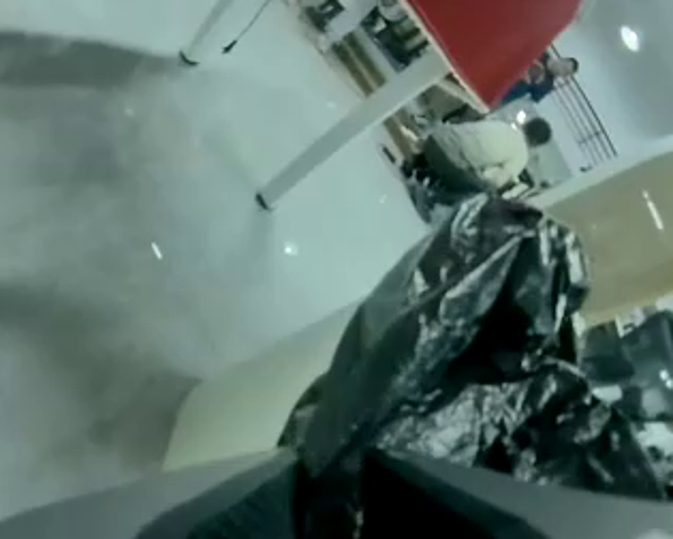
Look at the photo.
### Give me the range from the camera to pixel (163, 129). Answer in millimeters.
About 640 mm from the camera.

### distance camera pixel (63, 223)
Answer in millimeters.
The depth is 393 mm.

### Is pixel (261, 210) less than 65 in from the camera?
yes

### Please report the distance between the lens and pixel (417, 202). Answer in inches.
It's 78.2 in away.

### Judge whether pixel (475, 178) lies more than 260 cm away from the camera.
no

